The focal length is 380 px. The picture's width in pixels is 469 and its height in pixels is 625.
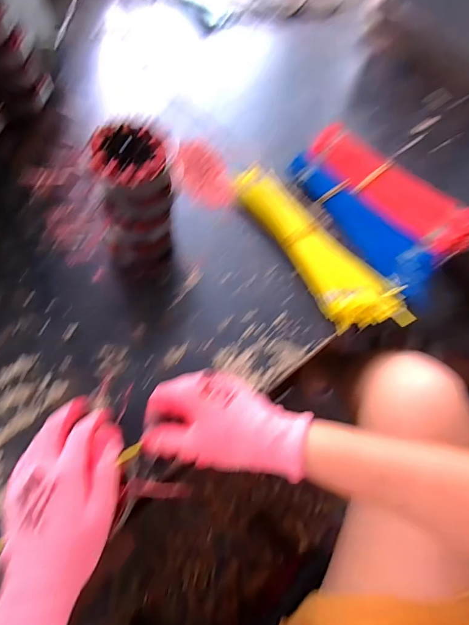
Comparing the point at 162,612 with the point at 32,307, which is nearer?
the point at 32,307

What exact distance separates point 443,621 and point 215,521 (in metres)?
0.567

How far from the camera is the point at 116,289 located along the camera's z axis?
0.458 meters

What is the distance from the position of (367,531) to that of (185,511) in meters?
0.551

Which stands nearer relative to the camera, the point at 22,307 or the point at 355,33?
the point at 22,307

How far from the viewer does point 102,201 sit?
1.226ft

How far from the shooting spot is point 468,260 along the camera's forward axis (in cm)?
112.8

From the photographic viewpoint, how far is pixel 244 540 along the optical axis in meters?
0.848

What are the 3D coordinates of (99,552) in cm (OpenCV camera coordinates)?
(-10.4, 18.2, 29.3)

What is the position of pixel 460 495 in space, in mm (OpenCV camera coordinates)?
(165, 133, 300)

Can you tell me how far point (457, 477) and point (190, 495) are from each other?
69.8cm

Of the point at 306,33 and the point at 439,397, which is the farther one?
the point at 306,33

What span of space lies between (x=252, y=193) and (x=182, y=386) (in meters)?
0.286

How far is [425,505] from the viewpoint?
0.998 feet

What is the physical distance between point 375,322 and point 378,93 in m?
0.468

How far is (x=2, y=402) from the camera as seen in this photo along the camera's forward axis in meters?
0.394

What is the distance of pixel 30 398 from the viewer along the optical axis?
0.397 metres

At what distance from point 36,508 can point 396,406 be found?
0.346m

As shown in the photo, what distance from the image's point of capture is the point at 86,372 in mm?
413

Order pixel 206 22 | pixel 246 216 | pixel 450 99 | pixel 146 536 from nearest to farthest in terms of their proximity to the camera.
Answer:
1. pixel 246 216
2. pixel 450 99
3. pixel 206 22
4. pixel 146 536

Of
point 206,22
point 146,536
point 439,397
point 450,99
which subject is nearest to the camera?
point 439,397

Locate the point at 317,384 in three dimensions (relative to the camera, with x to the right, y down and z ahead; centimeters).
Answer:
(16.5, 14.1, 78.0)

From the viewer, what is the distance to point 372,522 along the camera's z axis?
1.376ft
